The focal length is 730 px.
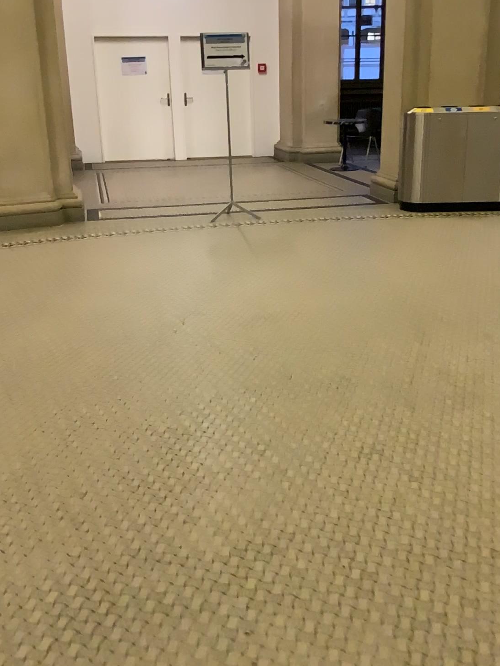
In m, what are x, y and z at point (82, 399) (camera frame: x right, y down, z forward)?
(-0.74, 0.29, 3.24)

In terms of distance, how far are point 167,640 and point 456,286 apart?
3.38 meters

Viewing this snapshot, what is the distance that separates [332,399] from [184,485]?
872mm

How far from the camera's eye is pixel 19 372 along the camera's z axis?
3.53m

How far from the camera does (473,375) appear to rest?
11.1 ft

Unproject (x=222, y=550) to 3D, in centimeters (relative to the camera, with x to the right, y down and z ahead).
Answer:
(-8, 65, 223)

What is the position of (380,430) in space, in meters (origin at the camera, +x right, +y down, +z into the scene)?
(0.52, 0.39, 2.91)

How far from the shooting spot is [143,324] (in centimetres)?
414

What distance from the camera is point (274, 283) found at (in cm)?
484

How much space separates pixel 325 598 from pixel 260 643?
237 mm

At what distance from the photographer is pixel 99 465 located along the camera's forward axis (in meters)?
2.73

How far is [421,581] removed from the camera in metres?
2.06

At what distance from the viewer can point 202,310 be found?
4.35 meters

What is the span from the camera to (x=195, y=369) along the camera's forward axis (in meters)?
3.54

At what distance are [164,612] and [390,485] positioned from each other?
36.5 inches

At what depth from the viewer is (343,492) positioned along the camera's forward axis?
2.51 metres
